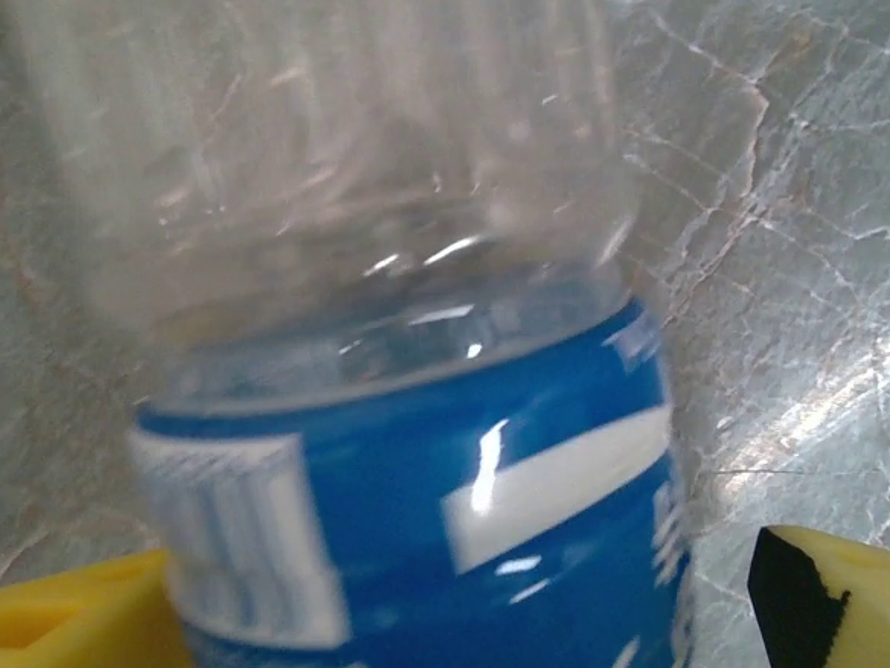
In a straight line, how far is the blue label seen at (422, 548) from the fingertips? Approximately 3 cm.
